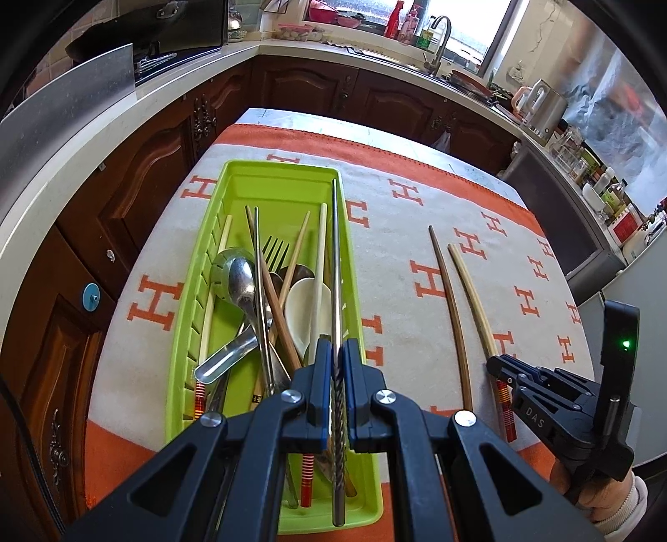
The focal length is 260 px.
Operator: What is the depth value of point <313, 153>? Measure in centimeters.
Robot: 34.0 cm.
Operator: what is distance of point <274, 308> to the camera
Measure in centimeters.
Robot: 17.1 cm.
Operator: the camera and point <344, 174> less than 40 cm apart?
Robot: Yes.
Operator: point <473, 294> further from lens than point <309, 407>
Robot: Yes.
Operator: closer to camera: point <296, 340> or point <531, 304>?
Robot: Point <296, 340>.
